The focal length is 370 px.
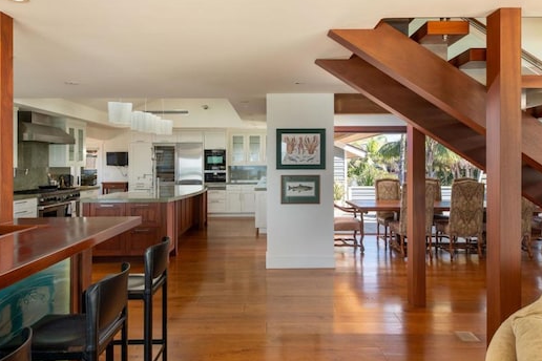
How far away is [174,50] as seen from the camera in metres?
2.90

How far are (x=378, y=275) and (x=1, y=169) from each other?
3.86 m

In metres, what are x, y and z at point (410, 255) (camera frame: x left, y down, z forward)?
(-1.33, 0.71, 3.55)

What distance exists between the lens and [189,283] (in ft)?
13.5

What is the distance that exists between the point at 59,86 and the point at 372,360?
428cm

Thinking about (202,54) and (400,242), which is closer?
(202,54)

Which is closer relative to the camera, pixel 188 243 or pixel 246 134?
pixel 188 243

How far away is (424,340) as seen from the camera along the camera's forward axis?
2.84 m

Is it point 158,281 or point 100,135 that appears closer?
point 158,281

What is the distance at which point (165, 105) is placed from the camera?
363 inches

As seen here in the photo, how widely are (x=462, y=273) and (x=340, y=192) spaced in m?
4.45

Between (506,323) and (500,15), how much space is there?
1731 millimetres

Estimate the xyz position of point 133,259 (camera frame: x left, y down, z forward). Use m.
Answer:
(1.88, 1.08, 5.03)

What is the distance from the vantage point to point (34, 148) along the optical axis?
20.8ft

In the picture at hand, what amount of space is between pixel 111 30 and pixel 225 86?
6.34ft

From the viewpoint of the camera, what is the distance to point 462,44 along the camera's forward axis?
2654 millimetres

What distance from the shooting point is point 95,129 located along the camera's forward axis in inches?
355

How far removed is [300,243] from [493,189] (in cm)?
289

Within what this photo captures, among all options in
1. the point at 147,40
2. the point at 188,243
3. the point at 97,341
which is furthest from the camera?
the point at 188,243

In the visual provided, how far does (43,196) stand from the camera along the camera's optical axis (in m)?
5.61

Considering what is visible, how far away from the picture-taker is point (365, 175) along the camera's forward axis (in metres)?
9.22

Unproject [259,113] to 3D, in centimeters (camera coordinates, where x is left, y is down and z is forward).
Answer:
(21, -123, 670)

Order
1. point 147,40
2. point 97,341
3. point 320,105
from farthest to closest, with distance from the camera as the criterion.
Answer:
1. point 320,105
2. point 147,40
3. point 97,341
